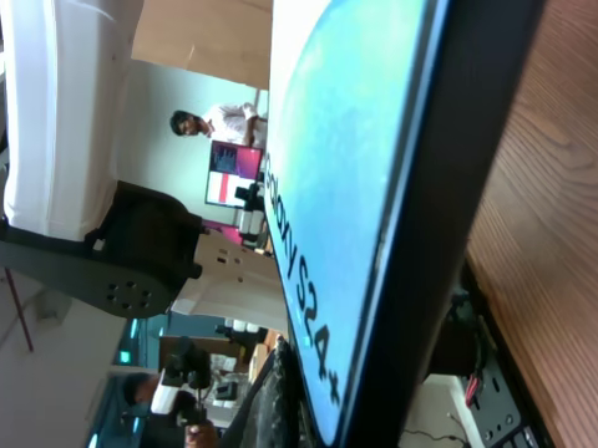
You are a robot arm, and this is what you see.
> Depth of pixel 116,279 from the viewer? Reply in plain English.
Pixel 116,279 sits about 30.8 cm away.
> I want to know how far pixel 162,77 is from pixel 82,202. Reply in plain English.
About 440.5 cm apart.
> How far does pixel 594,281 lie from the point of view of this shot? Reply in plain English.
It's 34.5 cm away.
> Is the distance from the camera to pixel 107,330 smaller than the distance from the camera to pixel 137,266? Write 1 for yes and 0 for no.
0
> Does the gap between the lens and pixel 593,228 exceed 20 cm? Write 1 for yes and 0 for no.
1
